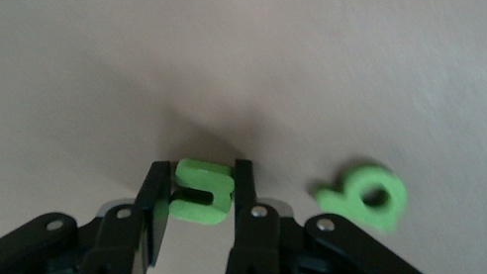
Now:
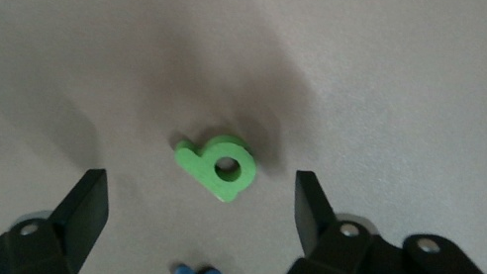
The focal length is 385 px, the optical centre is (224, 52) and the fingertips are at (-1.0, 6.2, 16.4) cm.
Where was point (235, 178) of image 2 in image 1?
[387, 205]
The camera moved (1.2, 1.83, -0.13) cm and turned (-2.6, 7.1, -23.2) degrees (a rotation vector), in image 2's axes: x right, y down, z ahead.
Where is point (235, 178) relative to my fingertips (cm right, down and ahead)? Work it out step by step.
Same point in image 1: (387, 205)
Lens distortion: small
Without the rotation = (387, 205) rotated by (2.6, -7.1, 23.2) degrees = (267, 221)
Shift in y = 221 - 178 = 43 px
Pixels from centre = 221 - 52 = 169 px
Depth = (focal length * move down - pixels from centre * move ahead) / shift = (385 * 1.83 - 169 * (-0.13)) / 43 = (704.55 - (-21.97)) / 43 = 726.52 / 43 = 16.9 cm
Right of the camera = (x - centre x) * depth / focal length = (235 - 224) * 16.9 / 385 = 0.5 cm
Down from the camera = (y - centre y) * depth / focal length = (178 - 52) * 16.9 / 385 = 5.5 cm
From the fingertips = (right, down, depth) - fingertips = (0.5, 5.5, 16.9) - (-1.0, 6.2, 16.4) = (1.5, -0.7, 0.5) cm
If I closed now, would that point be between the fingertips? maybe
